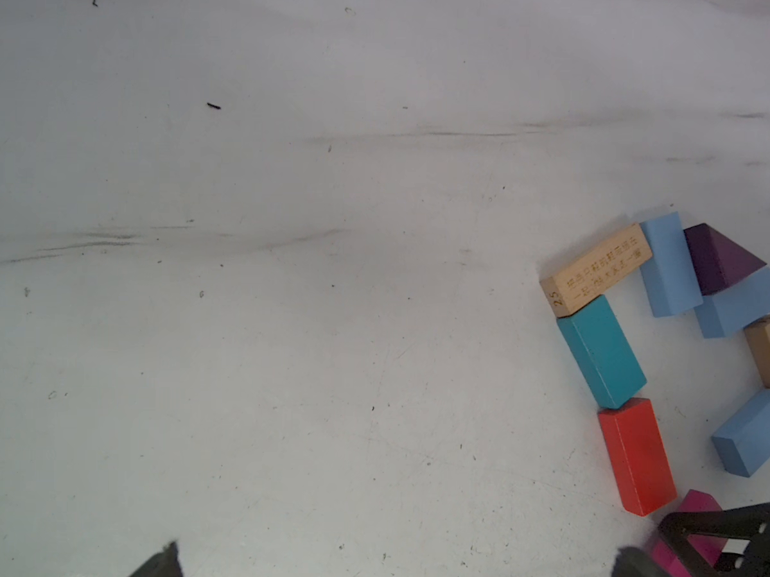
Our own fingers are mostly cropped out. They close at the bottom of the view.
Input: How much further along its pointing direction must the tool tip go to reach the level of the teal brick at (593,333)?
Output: 6.5 in
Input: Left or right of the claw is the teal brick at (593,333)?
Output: right
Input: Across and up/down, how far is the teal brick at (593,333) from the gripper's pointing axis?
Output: right: 5.1 in and down: 1.4 in
